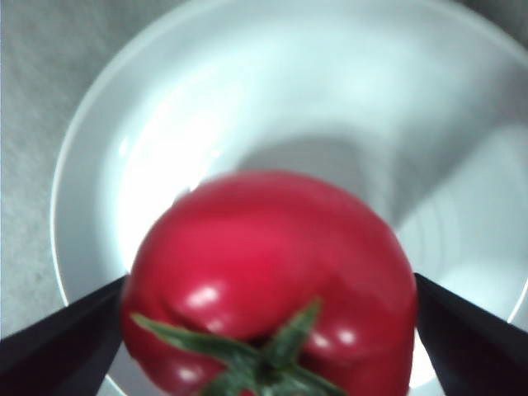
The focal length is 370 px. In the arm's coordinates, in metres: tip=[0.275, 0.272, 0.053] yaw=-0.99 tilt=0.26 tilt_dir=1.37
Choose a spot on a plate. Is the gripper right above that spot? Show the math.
Plate: pixel (272, 82)
Where the gripper would land: (273, 286)
Gap right in the image ≈ -0.004 m
Gap up in the image ≈ 0.067 m
Image right, in the arm's axes = (cos(yaw), sin(yaw)) = (cos(-0.99), sin(-0.99)) = (0.549, -0.836)
Image up, in the arm's axes = (-sin(yaw), cos(yaw)) = (0.836, 0.549)
Move = gap right × image right + gap up × image up = -0.004 × (0.549, -0.836) + 0.067 × (0.836, 0.549) = (0.054, 0.040) m
Goal = tip + move = (0.275, 0.272) + (0.054, 0.040) = (0.329, 0.312) m
Length of the move = √(0.054² + 0.040²) = 0.067 m
Lined up (within 0.02 m)? 0.067 ≥ 0.02, so no
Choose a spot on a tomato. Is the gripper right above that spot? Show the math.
Tomato: pixel (264, 247)
Where the gripper would land: (273, 286)
Gap right in the image ≈ 0.005 m (as if seen from straight overhead; perspective puts the point's pixel left of the landing spot)
Gap up in the image ≈ 0.027 m
Image right, in the arm's axes = (cos(yaw), sin(yaw)) = (cos(-0.99), sin(-0.99)) = (0.549, -0.836)
Image up, in the arm's axes = (-sin(yaw), cos(yaw)) = (0.836, 0.549)
Move = gap right × image right + gap up × image up = 0.005 × (0.549, -0.836) + 0.027 × (0.836, 0.549) = (0.025, 0.011) m
Goal = tip + move = (0.275, 0.272) + (0.025, 0.011) = (0.300, 0.283) m
Length of the move = √(0.025² + 0.011²) = 0.027 m
Lined up (within 0.02 m)? 0.027 ≥ 0.02, so no
